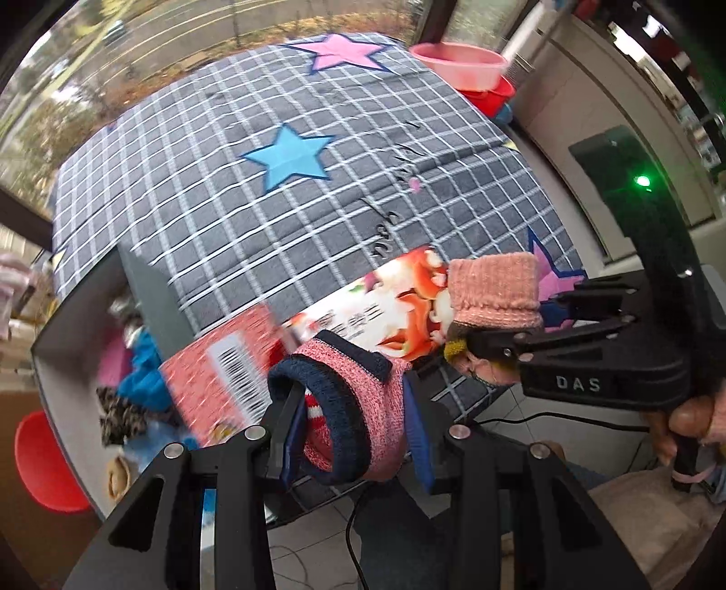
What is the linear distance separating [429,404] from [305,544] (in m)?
1.028

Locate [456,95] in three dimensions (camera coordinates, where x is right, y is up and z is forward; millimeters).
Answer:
(192, 411, 393)

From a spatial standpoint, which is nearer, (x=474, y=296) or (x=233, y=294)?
(x=474, y=296)

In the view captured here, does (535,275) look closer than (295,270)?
Yes

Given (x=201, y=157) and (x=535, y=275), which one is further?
(x=201, y=157)

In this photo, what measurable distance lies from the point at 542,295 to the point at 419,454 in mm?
367

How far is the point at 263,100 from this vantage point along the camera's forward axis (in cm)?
34.8

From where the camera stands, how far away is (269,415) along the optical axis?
9.0 centimetres

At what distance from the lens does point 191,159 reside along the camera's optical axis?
31.5cm

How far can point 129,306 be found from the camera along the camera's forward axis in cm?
22.6

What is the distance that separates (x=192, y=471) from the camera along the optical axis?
6.3 cm

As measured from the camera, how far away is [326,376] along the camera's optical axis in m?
0.104

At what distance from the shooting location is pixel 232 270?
0.981ft

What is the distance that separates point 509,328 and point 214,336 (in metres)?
0.174

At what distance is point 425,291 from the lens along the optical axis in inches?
9.90

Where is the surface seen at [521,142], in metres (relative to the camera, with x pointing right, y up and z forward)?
(0.919, 0.934, 1.145)

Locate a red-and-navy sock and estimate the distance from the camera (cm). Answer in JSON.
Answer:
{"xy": [359, 409], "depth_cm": 9.9}

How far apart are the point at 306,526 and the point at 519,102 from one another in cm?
219.3
